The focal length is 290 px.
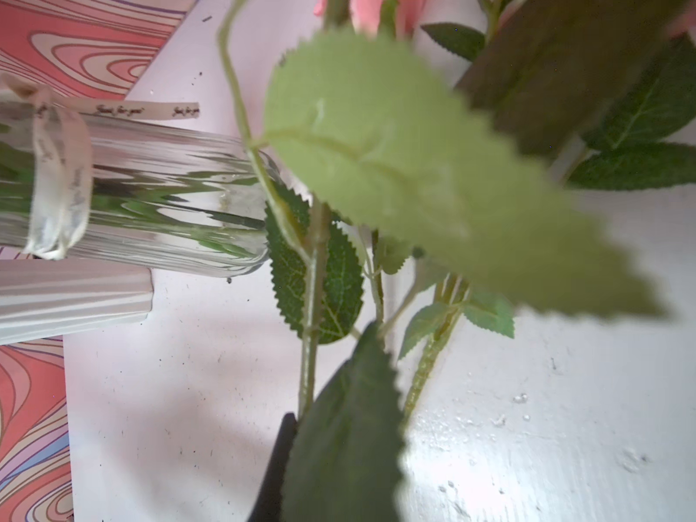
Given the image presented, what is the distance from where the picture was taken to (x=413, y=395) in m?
0.182

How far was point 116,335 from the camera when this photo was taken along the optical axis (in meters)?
0.420

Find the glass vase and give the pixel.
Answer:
(173, 199)

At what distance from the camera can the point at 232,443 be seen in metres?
0.273

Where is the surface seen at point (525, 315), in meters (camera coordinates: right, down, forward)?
(0.084, 0.025, 0.156)

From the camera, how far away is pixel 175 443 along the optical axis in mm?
328

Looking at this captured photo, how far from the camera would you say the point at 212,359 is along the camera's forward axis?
11.35 inches

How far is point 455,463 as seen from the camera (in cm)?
17.3

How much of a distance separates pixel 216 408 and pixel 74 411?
0.535 m

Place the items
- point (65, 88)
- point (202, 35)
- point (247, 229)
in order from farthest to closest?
point (65, 88), point (202, 35), point (247, 229)

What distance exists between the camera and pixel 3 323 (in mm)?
237

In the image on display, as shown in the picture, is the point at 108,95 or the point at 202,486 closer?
the point at 202,486

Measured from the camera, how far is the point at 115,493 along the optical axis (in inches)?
17.07

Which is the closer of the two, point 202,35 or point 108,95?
point 202,35

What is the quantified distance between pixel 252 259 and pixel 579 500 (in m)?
0.224

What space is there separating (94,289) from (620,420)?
43.6 cm

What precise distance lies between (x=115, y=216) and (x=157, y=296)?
9.91 inches

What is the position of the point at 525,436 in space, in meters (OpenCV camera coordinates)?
(0.085, 0.080, 0.157)
